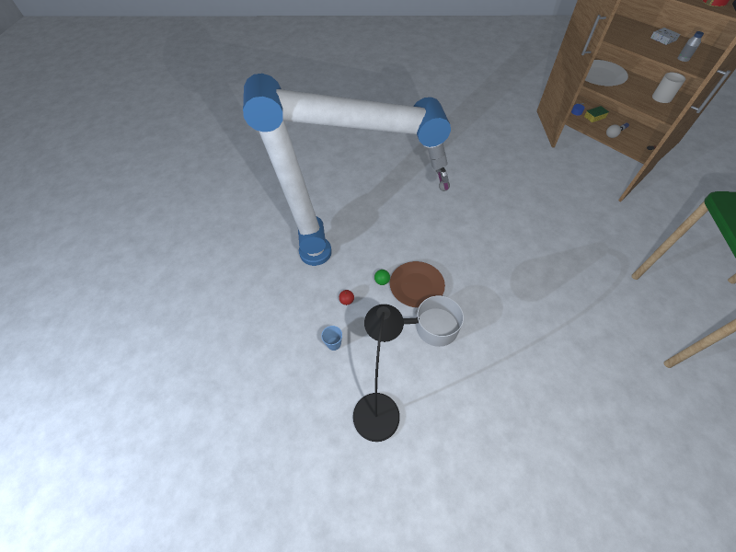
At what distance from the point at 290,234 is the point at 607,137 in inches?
70.31

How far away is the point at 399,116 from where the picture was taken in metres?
1.20

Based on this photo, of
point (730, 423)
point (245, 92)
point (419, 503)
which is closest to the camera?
point (245, 92)

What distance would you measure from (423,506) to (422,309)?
661mm

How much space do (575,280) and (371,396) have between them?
3.215 feet

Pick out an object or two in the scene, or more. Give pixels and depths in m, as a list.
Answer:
- pot (438, 320): 1.495 m
- cup (332, 337): 1.465 m
- plate (416, 282): 1.595 m

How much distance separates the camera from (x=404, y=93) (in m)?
2.38

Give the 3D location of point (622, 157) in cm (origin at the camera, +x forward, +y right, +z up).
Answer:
(199.0, 133.4, 62.0)

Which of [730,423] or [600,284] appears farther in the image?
[600,284]

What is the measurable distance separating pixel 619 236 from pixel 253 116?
1.61 m

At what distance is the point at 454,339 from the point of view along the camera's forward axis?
144.2 centimetres

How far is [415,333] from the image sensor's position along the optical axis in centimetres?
147.1

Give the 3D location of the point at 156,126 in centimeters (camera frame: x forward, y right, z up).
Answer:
(227.3, -126.5, 89.5)

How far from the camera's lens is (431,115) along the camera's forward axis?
1209mm

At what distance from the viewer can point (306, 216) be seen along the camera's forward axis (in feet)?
4.75

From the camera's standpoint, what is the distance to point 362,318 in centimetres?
151.4

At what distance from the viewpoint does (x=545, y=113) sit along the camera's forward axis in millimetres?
2122

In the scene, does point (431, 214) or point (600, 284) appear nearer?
point (600, 284)
